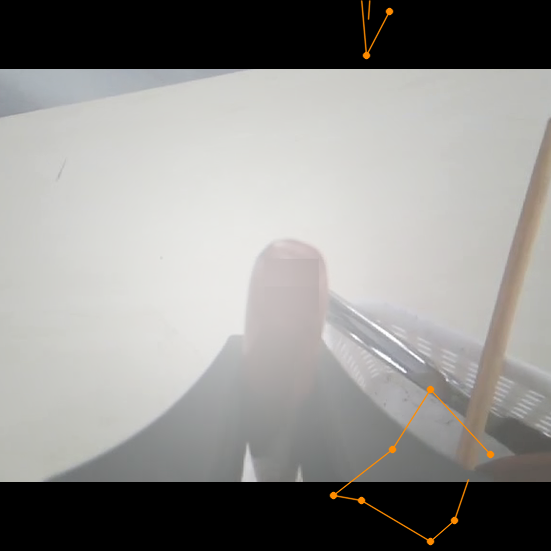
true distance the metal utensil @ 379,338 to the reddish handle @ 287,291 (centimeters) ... 10.9
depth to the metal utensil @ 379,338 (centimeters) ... 17.9
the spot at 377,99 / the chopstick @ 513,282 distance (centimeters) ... 14.9
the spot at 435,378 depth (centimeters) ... 17.7
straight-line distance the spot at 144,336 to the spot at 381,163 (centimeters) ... 18.7
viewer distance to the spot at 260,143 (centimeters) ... 33.1
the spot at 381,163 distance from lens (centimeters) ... 29.9
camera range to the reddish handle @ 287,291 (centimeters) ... 7.9
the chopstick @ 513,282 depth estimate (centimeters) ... 25.1
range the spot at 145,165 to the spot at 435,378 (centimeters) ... 26.6
